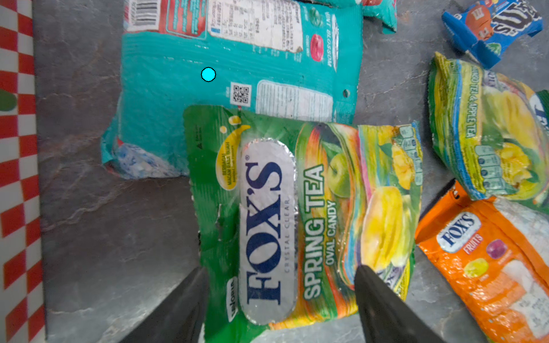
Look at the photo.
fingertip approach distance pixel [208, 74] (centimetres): 6.0
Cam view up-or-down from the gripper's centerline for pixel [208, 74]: up
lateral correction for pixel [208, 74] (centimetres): left 3.8
